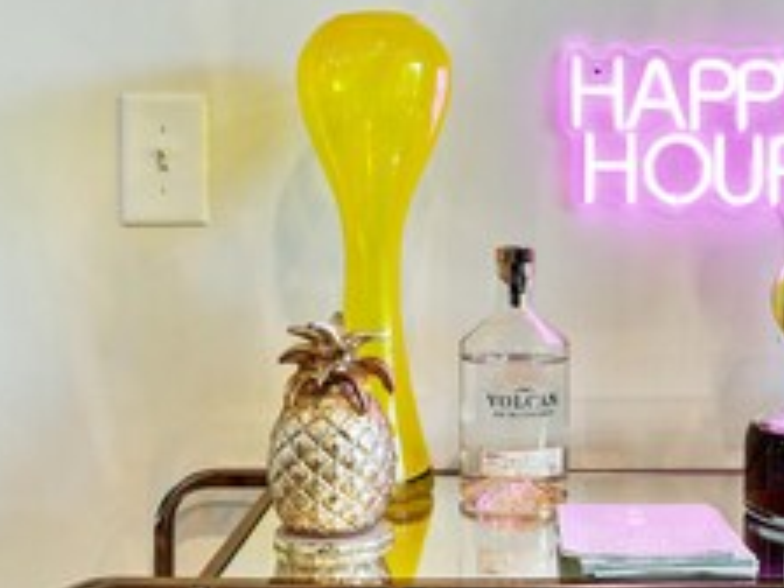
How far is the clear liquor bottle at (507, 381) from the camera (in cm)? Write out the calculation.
Edge pixels: (513, 244), (513, 520)
True span ≈ 24.4 cm
Span in pixels = 520 − 244 = 276 px
Focal length ≈ 1150 px
Depth = focal length × true span / span in pixels = 1150 × 24.4 / 276 = 101.7 cm
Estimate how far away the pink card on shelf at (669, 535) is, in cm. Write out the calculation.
Edge pixels: (558, 540), (743, 540)
True span ≈ 14.1 cm
Span in pixels = 743 − 558 = 185 px
Depth = focal length × true span / span in pixels = 1150 × 14.1 / 185 = 87.6 cm
